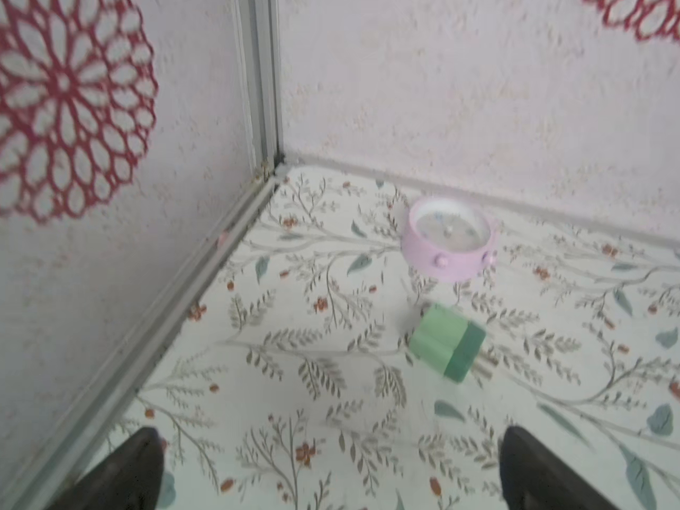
Prompt: For this image, determine the depth of the point at [428, 461]. Reply in plain English.
Response: Seen from the camera, the point at [428, 461] lies at a depth of 229 millimetres.

Prompt: How much distance lies between the point at [157, 167] and the point at [139, 112], point to point? Reply in plain English.
Response: The point at [157, 167] and the point at [139, 112] are 46 millimetres apart.

Prompt: How far back from the lens is the point at [139, 112]? Reply in plain English.
Response: By my estimate, the point at [139, 112] is 279 millimetres from the camera.

Prompt: Depth of the point at [239, 347] minus depth of the point at [519, 473]? Reply in plain English.
Response: The camera's distance to the point at [239, 347] is greater than its distance to the point at [519, 473] by 189 millimetres.

